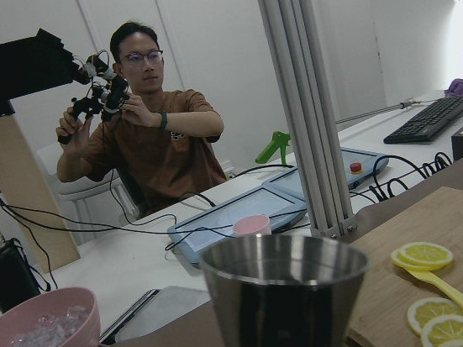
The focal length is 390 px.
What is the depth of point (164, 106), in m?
1.533
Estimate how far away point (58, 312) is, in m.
0.674
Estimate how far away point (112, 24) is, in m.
2.217
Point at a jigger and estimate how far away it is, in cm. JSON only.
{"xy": [283, 291], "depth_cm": 8.5}
